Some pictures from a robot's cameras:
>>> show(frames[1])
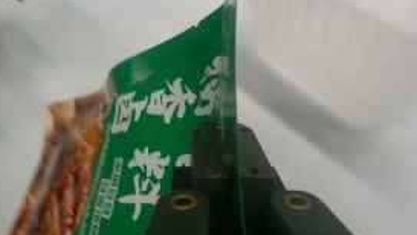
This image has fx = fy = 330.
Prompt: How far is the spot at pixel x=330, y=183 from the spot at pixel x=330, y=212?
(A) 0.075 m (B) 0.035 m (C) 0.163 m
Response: (C)

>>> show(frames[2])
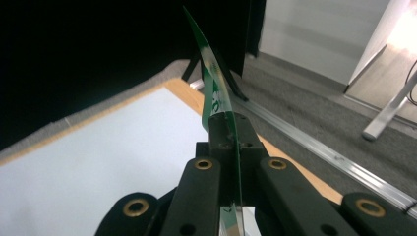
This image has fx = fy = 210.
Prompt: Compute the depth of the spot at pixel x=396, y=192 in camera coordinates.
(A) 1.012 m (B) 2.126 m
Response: (A)

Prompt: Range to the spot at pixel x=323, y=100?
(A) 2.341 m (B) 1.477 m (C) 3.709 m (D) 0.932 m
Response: (B)

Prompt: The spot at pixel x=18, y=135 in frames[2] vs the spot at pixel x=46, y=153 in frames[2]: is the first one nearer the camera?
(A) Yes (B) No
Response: (B)

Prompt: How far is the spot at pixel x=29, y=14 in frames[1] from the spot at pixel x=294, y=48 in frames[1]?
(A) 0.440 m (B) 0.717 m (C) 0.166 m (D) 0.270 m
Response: (D)

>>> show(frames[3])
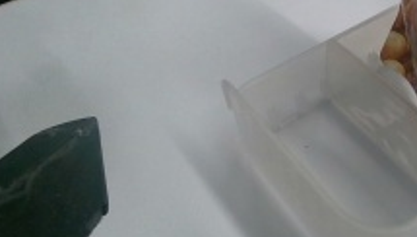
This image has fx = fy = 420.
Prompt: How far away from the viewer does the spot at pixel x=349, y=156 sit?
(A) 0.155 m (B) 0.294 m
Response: (B)

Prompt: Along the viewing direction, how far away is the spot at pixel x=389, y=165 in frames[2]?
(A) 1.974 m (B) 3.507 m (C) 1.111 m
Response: (C)

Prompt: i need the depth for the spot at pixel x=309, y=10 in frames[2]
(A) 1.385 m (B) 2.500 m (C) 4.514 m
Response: (A)

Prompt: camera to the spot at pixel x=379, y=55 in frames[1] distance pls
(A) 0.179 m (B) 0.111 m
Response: (A)

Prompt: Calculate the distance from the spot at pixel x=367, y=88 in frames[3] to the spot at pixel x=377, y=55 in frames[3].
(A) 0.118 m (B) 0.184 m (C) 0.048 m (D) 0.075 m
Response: (D)

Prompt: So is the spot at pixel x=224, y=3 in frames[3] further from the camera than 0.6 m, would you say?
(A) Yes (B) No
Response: (B)

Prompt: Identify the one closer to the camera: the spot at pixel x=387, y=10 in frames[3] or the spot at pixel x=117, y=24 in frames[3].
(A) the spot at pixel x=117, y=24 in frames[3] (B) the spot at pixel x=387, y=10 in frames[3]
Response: (B)

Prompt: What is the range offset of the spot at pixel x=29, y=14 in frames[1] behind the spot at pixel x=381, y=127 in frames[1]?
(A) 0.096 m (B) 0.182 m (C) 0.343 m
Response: (A)

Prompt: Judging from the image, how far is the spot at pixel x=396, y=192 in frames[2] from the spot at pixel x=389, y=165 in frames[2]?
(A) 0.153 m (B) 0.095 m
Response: (A)

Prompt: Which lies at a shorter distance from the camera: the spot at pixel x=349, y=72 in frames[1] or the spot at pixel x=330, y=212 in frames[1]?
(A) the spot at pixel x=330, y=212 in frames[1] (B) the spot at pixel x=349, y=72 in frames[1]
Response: (A)

